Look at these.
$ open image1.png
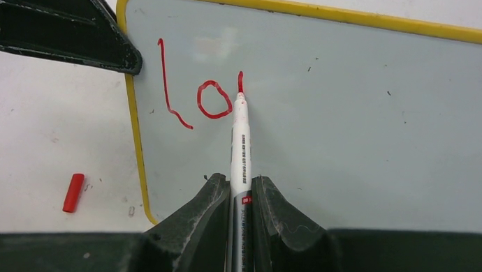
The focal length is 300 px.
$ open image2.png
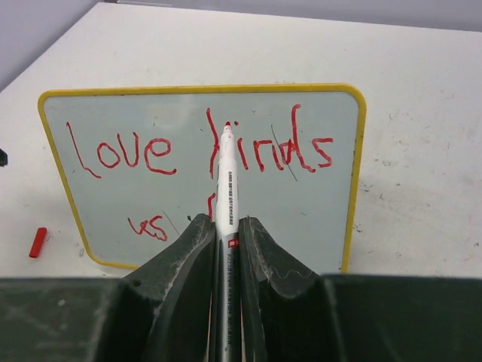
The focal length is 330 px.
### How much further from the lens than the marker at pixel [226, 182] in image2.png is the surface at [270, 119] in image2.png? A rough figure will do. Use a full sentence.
Along the optical axis, the surface at [270, 119] in image2.png is offset behind the marker at pixel [226, 182] in image2.png by 0.12 metres.

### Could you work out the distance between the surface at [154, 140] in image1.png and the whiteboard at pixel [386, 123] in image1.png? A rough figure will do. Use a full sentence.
distance from the surface at [154, 140] in image1.png to the whiteboard at pixel [386, 123] in image1.png is roughly 0.16 metres

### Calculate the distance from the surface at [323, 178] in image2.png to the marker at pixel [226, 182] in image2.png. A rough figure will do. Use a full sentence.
Going straight from the surface at [323, 178] in image2.png to the marker at pixel [226, 182] in image2.png covers 0.15 metres.

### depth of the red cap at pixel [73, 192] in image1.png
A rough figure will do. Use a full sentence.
The distance between the camera and the red cap at pixel [73, 192] in image1.png comes out to 0.33 metres.

